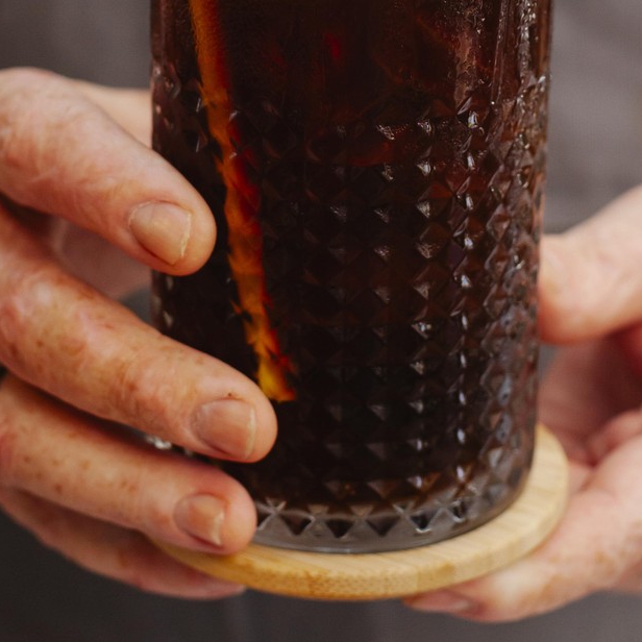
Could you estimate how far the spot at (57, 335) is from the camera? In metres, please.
0.364 m
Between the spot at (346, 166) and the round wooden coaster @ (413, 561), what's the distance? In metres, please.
0.089 m
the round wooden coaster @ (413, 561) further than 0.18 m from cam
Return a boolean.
true
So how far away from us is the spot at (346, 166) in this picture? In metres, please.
0.343 m
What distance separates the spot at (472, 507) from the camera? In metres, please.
0.384 m
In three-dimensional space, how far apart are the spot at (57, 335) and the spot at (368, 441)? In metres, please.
0.071 m
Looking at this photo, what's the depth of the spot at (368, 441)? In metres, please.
0.367 m
